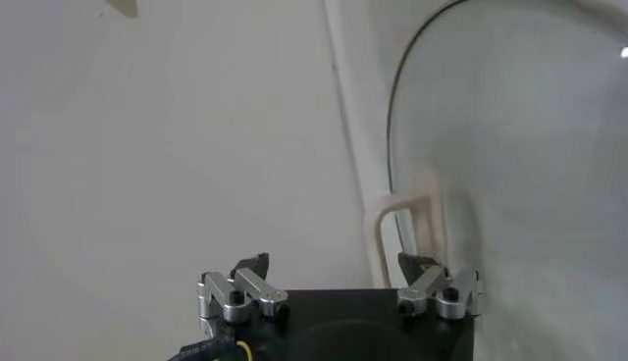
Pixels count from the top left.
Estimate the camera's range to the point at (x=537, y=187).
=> Looks like 15.2 cm.
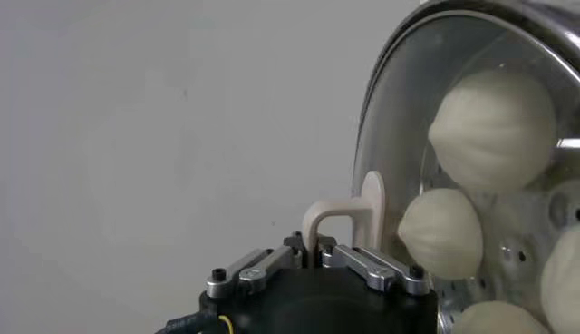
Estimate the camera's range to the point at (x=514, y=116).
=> Looks like 15.5 cm.
